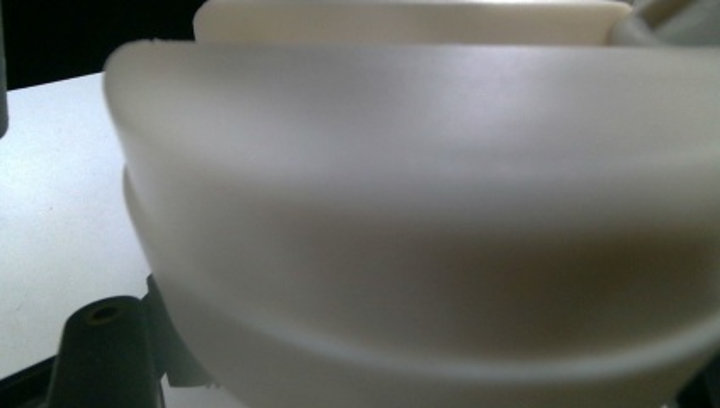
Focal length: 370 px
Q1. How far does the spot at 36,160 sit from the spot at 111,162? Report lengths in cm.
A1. 4.8 cm.

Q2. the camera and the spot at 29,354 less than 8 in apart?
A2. Yes.

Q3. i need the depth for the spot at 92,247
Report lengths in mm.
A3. 174 mm.

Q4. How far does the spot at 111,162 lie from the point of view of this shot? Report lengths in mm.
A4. 236 mm.

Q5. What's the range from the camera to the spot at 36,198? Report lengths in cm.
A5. 20.5 cm.

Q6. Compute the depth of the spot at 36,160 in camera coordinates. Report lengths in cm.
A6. 23.6 cm.

